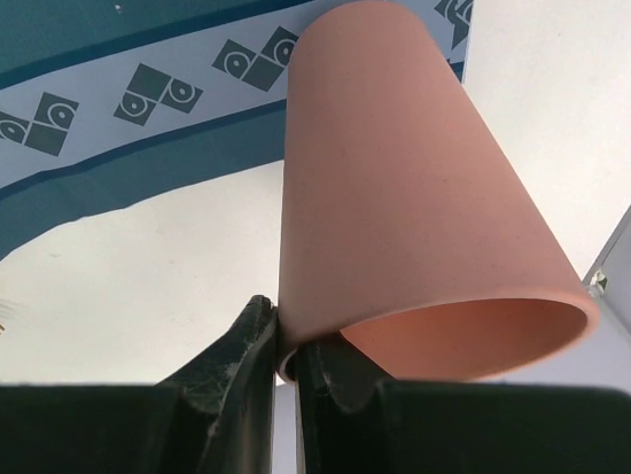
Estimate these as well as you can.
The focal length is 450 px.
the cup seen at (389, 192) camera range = 4.3 in
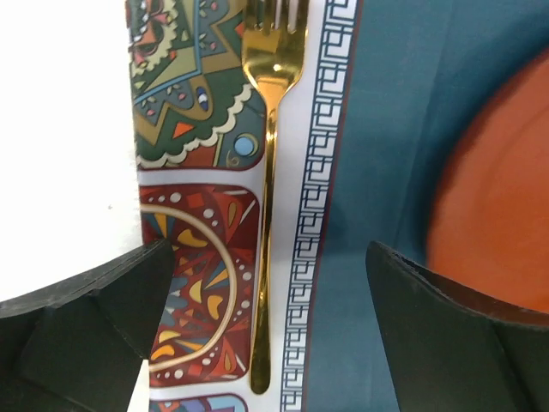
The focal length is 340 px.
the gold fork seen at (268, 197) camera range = 5.9 in
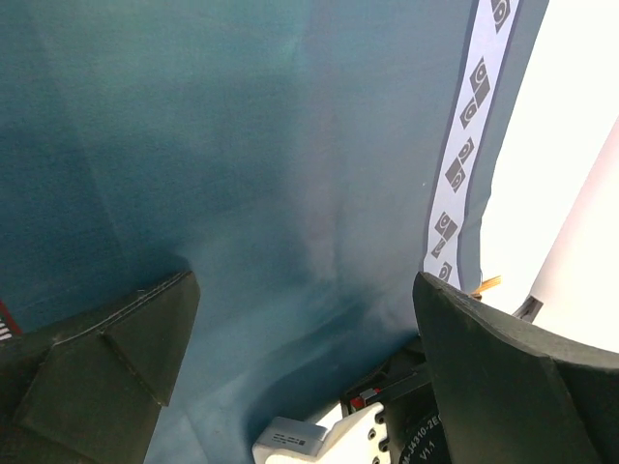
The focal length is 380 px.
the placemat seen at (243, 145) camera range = 5.3 in
